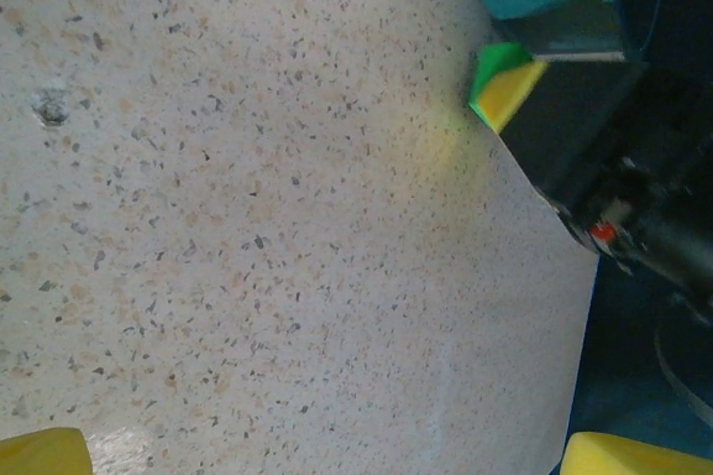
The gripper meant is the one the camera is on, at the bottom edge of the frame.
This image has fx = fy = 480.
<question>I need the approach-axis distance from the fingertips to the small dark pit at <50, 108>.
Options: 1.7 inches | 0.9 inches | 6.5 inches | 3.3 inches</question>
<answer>1.7 inches</answer>
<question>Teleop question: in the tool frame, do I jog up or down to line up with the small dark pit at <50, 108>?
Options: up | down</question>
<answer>up</answer>
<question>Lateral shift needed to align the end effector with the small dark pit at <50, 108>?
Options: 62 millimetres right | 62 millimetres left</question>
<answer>62 millimetres left</answer>
